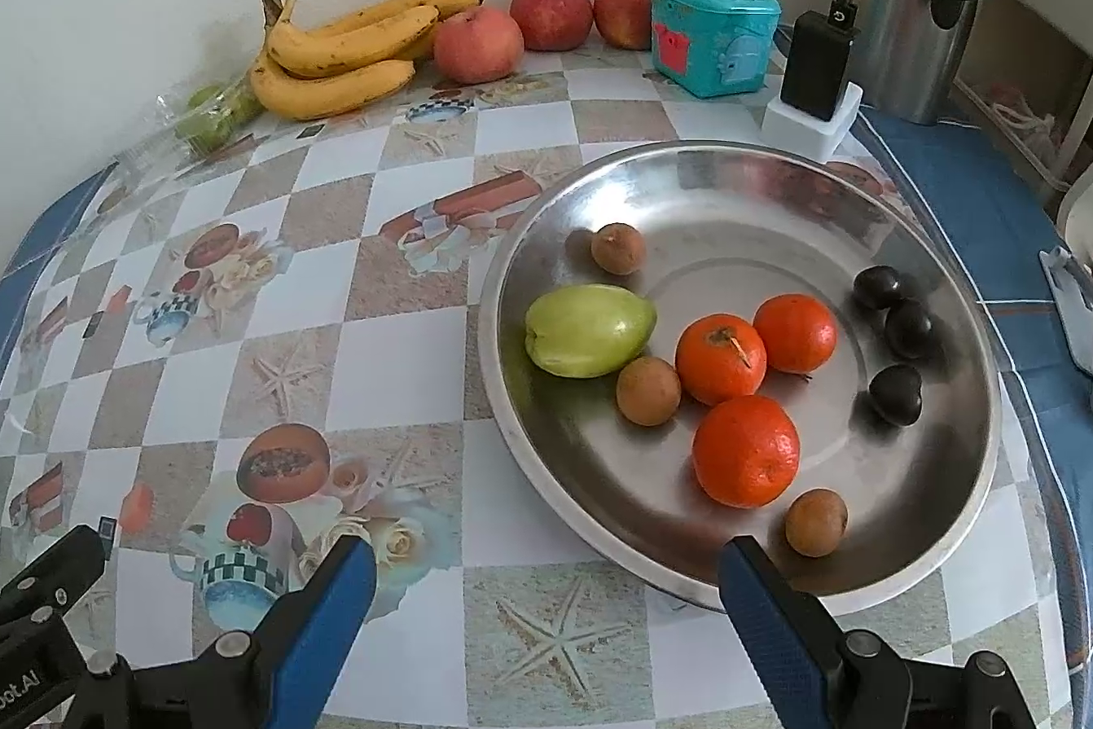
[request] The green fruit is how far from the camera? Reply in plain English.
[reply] Estimated at 187 mm.
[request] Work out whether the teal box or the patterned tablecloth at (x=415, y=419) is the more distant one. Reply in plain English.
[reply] The farther one is the teal box.
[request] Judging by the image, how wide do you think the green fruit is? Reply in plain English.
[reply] 50 mm wide.
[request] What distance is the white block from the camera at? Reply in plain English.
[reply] Maybe 251 mm.
